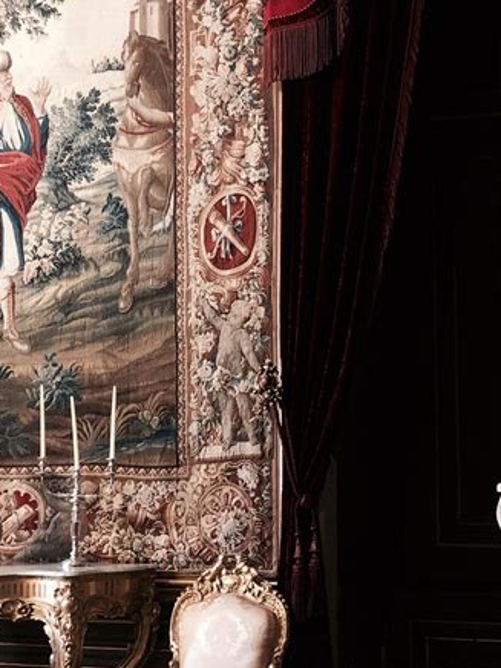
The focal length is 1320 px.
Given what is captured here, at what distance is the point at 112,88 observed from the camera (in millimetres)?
5871

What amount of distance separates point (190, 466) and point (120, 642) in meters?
0.80

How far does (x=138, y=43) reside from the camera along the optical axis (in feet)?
19.2

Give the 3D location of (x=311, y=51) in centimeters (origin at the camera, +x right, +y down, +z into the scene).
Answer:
(24, -112, 525)

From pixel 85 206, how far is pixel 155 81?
628 millimetres

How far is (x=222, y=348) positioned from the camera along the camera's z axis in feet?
18.3

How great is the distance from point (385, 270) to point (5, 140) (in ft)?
5.97

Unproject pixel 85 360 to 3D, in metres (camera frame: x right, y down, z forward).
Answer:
(-0.72, 0.12, 5.82)

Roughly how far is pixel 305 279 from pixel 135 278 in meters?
0.85

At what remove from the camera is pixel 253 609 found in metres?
4.79

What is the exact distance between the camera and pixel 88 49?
593 cm

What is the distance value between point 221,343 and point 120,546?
96cm

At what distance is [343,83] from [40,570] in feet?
7.45

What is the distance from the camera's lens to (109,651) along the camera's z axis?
18.4ft

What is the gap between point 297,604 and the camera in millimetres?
5132

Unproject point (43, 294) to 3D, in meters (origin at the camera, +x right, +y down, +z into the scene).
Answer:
(-0.92, -0.17, 5.91)

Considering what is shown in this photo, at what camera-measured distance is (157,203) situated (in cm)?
576

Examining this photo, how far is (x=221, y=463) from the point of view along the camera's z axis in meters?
5.53
